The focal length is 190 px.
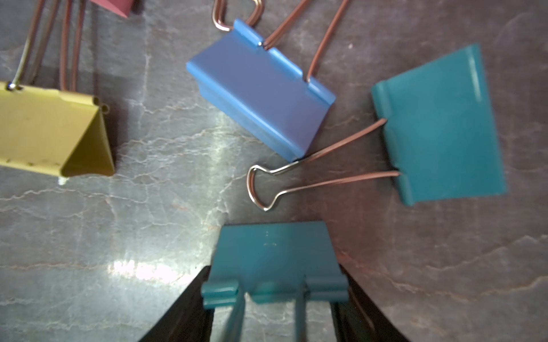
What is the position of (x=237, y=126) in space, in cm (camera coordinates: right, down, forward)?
(-1.6, -1.9, 9.2)

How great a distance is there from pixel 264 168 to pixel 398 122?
0.195 feet

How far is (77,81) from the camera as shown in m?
0.091

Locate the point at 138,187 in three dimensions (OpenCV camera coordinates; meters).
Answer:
(-0.065, 0.009, 0.095)

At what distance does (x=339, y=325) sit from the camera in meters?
0.082

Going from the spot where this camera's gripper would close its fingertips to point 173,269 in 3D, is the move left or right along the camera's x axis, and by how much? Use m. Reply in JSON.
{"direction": "left", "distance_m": 0.050}

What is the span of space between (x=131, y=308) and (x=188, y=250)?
1.71 inches

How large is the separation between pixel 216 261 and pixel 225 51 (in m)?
0.077

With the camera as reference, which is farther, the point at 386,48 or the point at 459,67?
the point at 386,48

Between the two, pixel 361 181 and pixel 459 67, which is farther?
pixel 361 181

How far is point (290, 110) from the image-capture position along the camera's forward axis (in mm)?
75

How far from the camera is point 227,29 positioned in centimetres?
8.6

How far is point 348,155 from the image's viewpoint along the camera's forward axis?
9.2 centimetres

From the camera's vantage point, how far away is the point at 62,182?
9.4 cm

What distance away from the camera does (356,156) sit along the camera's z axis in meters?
0.092

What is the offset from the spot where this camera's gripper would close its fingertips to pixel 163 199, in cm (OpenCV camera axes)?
(-5.4, -3.6, 0.0)

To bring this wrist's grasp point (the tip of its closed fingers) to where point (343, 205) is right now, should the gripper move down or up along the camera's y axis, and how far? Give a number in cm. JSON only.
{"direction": "up", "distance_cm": 3.3}

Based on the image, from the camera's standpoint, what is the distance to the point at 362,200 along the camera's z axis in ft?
0.309

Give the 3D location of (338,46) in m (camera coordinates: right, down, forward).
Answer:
(0.031, -0.052, 0.088)

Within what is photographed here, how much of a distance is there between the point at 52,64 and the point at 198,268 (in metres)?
0.115

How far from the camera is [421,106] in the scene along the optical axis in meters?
0.075

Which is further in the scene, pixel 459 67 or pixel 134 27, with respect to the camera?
pixel 134 27

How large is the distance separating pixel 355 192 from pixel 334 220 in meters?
0.016

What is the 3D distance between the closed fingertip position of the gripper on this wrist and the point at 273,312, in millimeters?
20

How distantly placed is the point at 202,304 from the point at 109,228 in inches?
2.52
